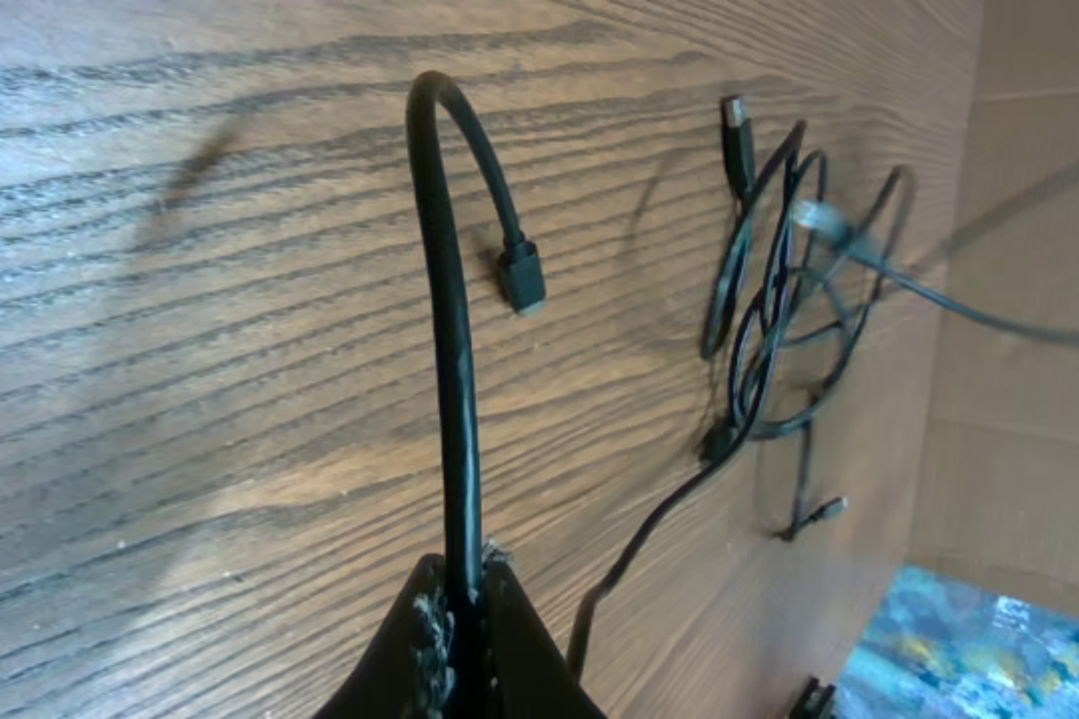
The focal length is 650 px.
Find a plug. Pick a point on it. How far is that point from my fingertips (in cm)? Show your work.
Where the fingertips would meet: pixel (467, 590), depth ≈ 9.5 cm
Plug: pixel (518, 260), depth ≈ 19.8 cm
Ahead = object depth - fingertip depth = 19.8 - 9.5 = 10.3 cm
Right of the fingertips ≈ 1.5 cm
Down from the fingertips ≈ -6.4 cm
Distance = sqrt(ahead^2 + right^2 + down^2) = sqrt(10.3^2 + 1.5^2 + (-6.4)^2) = 12.2 cm
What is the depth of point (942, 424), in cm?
82.8
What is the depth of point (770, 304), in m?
0.367
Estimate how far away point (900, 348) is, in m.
0.649
